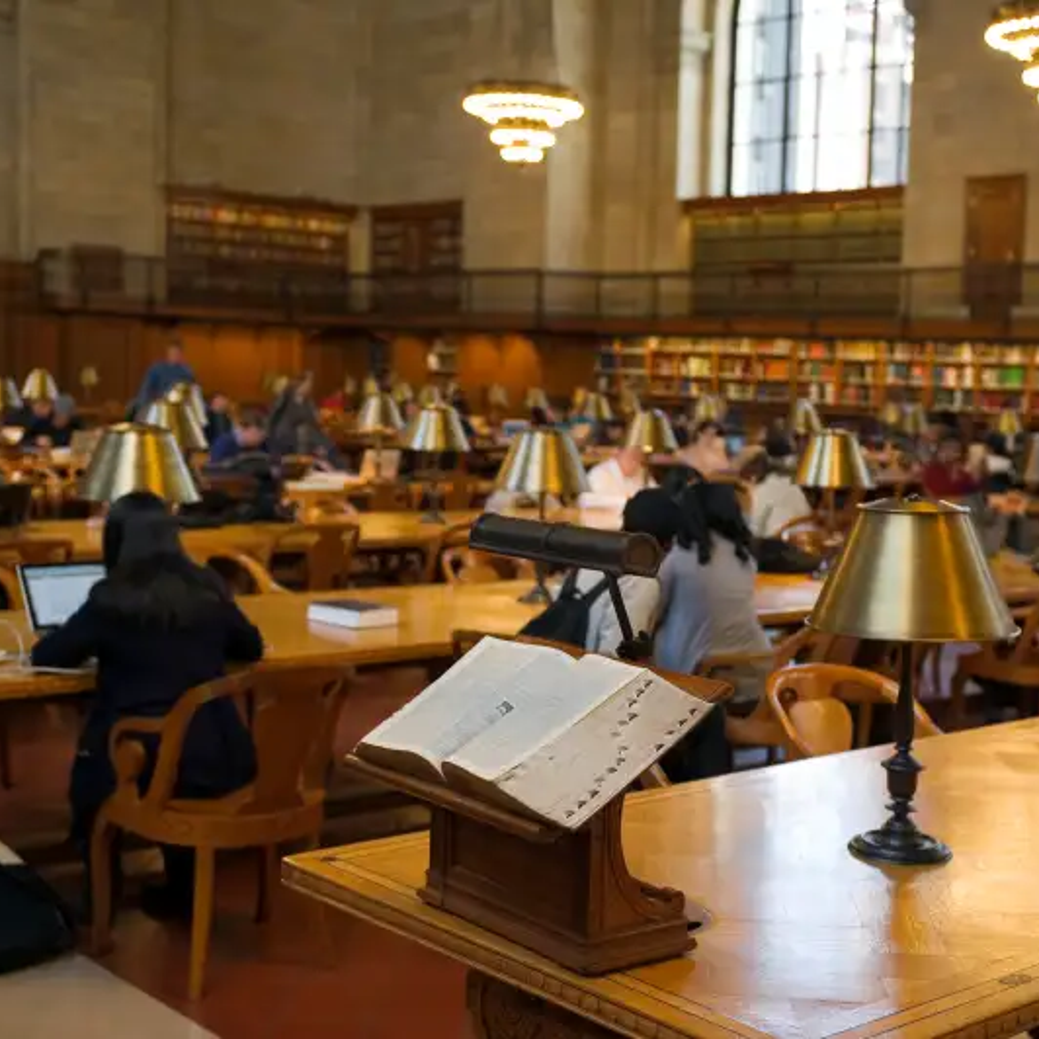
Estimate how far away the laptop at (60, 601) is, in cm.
477.0
